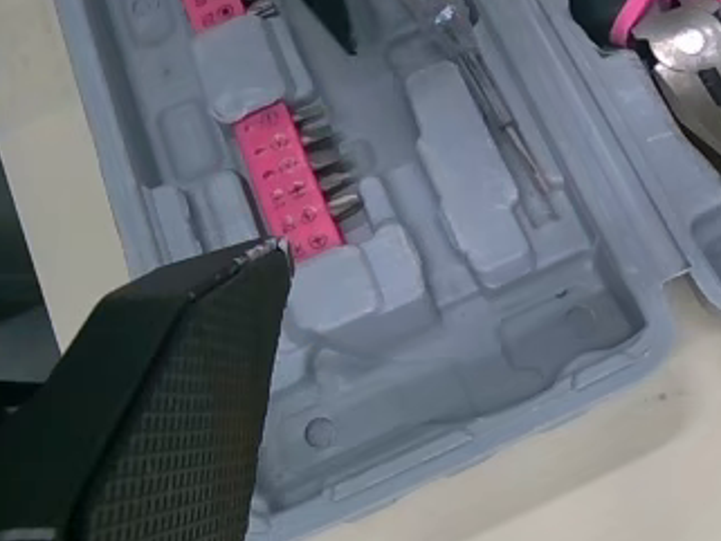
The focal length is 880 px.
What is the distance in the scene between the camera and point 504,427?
21.5 centimetres

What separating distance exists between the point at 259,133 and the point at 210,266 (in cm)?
16.6

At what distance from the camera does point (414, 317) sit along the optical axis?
0.232m

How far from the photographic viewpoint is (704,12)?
0.755 feet

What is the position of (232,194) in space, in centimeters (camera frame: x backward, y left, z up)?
(-24.9, 3.4, 2.1)

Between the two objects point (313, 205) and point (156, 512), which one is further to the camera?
point (313, 205)

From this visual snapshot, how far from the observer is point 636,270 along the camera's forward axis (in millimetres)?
216

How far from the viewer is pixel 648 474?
0.704 feet

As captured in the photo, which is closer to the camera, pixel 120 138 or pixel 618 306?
pixel 618 306

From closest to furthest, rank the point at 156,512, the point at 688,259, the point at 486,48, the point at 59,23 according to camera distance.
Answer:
the point at 156,512
the point at 688,259
the point at 486,48
the point at 59,23

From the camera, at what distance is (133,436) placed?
0.220 ft

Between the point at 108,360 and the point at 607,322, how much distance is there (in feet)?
0.549

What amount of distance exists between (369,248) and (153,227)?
59 millimetres

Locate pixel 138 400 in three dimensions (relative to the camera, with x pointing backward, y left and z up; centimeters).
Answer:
(-6.8, 1.6, -0.9)

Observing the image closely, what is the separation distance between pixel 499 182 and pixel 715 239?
59 millimetres

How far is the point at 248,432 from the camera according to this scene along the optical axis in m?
0.092

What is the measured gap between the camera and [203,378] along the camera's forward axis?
0.260 ft

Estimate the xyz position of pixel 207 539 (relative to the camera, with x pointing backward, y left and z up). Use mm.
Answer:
(-81, 13, -23)

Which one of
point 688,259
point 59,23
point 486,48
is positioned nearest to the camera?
point 688,259

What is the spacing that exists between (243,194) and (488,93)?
0.240 feet

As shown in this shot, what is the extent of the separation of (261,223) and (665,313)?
111mm

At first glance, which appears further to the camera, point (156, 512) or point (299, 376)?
point (299, 376)

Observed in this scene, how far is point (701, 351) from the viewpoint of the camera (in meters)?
0.220
